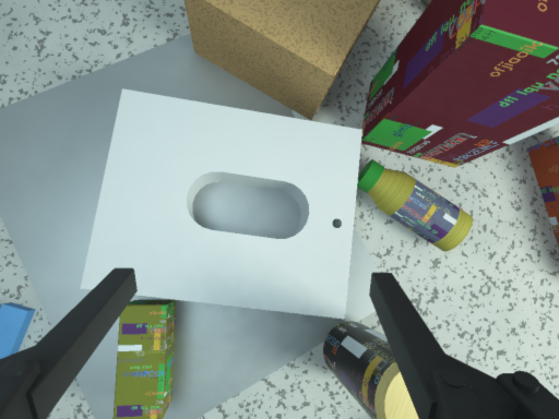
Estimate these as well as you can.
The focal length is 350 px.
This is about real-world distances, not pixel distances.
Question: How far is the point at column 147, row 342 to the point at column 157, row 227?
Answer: about 91 mm

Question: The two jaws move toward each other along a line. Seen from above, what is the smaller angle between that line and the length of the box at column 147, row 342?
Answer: about 89°

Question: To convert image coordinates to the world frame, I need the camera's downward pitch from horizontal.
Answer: about 79°

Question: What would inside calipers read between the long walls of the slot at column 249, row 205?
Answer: about 51 mm

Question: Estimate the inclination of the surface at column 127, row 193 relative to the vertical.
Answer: about 90°

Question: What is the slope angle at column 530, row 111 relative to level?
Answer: about 90°

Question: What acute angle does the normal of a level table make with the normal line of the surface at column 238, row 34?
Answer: about 90°

